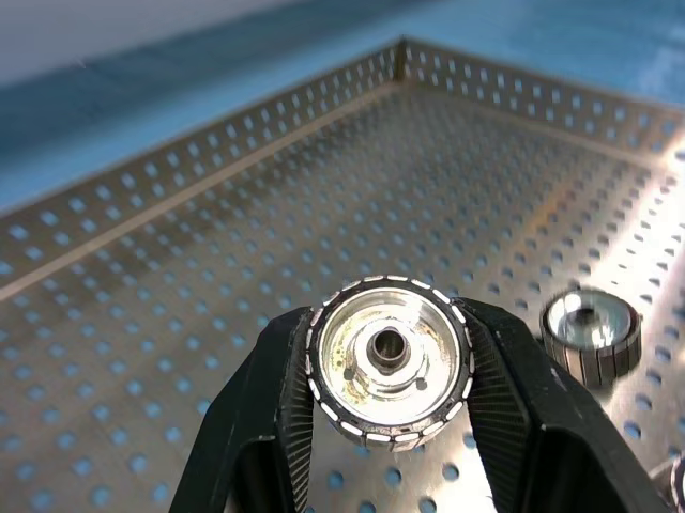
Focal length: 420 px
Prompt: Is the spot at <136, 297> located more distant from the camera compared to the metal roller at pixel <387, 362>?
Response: yes

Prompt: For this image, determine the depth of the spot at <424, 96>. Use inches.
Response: 16.0 inches

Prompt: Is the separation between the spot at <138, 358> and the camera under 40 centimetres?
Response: yes

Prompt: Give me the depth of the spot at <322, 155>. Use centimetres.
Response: 33.4 centimetres

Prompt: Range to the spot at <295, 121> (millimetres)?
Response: 344 millimetres

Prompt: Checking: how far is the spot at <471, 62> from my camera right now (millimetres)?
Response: 370 millimetres

